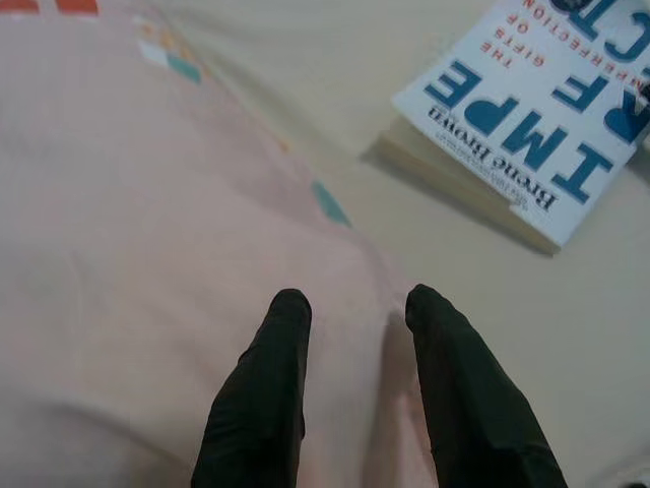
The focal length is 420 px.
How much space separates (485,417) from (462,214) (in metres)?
0.194

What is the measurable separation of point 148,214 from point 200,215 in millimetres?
15

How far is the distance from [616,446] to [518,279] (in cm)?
8.4

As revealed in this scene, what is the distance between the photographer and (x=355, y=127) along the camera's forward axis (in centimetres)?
30.0

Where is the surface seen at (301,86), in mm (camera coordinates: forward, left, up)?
(339, 22, 128)

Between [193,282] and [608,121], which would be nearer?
[193,282]

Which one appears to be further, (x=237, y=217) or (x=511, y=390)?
(x=237, y=217)

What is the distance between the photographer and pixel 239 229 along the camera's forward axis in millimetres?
132

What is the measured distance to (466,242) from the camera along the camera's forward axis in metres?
0.234

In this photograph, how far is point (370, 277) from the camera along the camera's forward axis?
4.91 inches

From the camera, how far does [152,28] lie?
240 millimetres

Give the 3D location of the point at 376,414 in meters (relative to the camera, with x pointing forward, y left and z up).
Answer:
(0.101, -0.012, -0.042)

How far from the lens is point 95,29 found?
215mm

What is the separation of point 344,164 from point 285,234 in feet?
0.531

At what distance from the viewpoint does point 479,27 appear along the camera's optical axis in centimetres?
28.9

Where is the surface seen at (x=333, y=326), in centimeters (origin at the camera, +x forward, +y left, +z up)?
(10.9, -0.1, -2.2)

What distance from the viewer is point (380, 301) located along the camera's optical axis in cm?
11.9

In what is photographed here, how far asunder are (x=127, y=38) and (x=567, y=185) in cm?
25.4

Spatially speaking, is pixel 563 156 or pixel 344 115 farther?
pixel 344 115

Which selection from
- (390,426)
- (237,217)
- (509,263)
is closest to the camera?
(390,426)

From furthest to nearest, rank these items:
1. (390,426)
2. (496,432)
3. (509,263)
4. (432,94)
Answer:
(432,94)
(509,263)
(390,426)
(496,432)

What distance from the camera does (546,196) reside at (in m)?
0.234

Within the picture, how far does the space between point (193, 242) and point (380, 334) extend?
0.061 m
